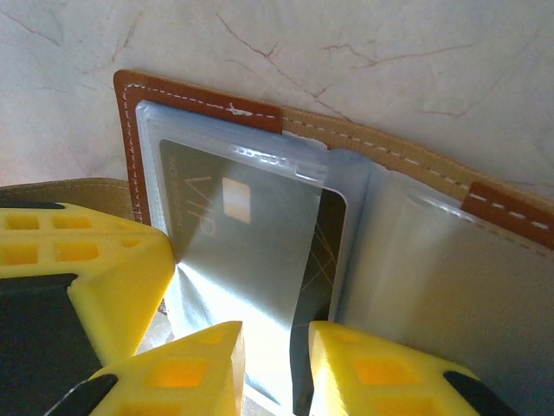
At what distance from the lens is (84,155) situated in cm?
13.8

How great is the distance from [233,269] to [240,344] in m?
0.020

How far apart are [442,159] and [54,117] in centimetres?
14.4

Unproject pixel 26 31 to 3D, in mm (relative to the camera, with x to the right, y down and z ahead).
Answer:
(-88, -64, 121)

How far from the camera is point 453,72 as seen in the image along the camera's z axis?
0.060 m

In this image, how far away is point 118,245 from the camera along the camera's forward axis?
9.5 centimetres

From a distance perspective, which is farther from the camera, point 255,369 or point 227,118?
point 255,369

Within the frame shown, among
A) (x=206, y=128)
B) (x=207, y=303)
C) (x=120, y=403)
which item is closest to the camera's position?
(x=120, y=403)

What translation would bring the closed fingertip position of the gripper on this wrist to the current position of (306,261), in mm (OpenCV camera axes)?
(6, -23, -13)

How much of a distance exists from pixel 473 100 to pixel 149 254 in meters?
0.088

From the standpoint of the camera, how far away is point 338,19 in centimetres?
6.6

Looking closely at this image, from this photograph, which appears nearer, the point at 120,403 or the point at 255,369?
the point at 120,403

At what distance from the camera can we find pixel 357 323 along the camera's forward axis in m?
0.084

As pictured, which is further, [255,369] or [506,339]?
[255,369]

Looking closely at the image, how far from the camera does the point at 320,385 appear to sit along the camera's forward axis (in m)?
0.080

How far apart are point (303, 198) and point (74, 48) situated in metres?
0.096

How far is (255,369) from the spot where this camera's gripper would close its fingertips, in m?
0.028

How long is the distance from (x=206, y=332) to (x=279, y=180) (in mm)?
41

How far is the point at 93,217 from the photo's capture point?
10.9 centimetres

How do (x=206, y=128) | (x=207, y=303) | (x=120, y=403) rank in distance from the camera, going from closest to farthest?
(x=120, y=403) < (x=206, y=128) < (x=207, y=303)

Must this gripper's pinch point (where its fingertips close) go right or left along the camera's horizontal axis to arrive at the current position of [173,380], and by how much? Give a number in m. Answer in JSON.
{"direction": "left", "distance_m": 0.023}

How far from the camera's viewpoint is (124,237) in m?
0.100

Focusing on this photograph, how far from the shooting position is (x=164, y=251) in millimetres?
108

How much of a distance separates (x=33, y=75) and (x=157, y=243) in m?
0.089

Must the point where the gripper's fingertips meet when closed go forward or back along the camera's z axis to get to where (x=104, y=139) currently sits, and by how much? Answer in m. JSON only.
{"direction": "forward", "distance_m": 0.032}

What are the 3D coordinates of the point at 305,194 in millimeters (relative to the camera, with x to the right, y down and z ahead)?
(7, -3, 73)

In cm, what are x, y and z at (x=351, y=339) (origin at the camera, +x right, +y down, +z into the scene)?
(1.8, 3.0, 7.7)
